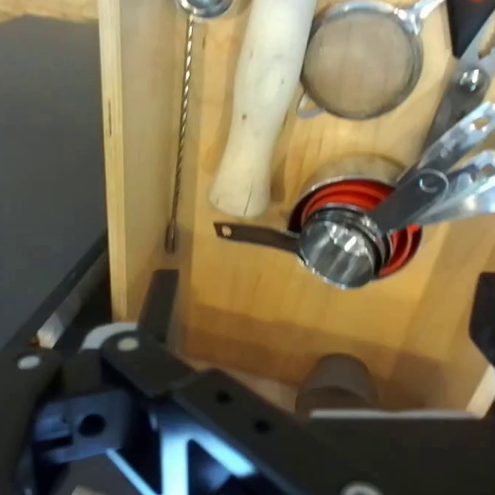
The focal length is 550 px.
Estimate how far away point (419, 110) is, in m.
0.351
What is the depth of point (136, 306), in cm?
43.6
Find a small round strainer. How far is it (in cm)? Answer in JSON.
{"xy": [361, 60], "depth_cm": 34.0}
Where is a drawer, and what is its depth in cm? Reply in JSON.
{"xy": [111, 146], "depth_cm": 33.0}
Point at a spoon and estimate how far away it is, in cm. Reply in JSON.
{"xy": [186, 85], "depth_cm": 39.0}
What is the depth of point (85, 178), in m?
0.535
